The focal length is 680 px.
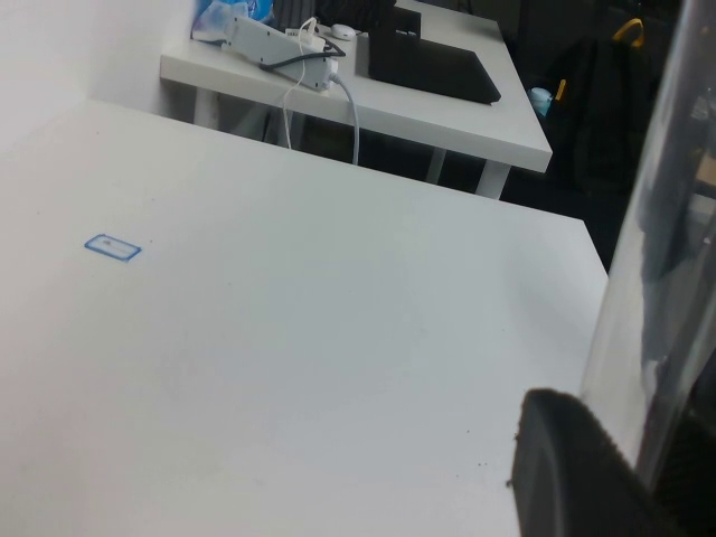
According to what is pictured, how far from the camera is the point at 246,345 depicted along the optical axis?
42.6 cm

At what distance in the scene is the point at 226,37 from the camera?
0.89 meters

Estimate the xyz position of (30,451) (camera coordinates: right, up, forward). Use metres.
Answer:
(-0.155, -0.083, 0.323)

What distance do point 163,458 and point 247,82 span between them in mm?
606

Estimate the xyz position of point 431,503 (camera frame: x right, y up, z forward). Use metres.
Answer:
(0.038, -0.121, 0.361)

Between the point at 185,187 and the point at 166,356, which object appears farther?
the point at 185,187

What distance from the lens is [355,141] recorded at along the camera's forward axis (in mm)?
849

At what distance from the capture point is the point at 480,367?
47.0 cm

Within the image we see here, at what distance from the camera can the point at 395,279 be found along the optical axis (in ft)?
1.76

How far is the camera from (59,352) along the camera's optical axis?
379mm

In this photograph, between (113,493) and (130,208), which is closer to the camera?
(113,493)

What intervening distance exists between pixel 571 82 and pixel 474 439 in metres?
1.13

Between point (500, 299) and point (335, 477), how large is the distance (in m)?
0.25

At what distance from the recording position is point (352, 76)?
0.93 m

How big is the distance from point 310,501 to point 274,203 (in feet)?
0.99

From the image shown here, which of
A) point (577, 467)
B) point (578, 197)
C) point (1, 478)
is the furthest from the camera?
point (578, 197)

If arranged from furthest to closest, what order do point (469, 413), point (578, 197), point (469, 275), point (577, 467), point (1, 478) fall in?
1. point (578, 197)
2. point (469, 275)
3. point (469, 413)
4. point (1, 478)
5. point (577, 467)

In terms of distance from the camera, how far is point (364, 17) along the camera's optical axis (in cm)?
122.0

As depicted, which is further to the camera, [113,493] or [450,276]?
[450,276]

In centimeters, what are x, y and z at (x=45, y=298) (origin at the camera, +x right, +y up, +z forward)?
(-18.9, -1.4, 41.3)

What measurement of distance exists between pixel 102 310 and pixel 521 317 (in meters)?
0.31

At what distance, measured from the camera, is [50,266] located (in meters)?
0.44

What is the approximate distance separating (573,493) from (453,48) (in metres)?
1.15
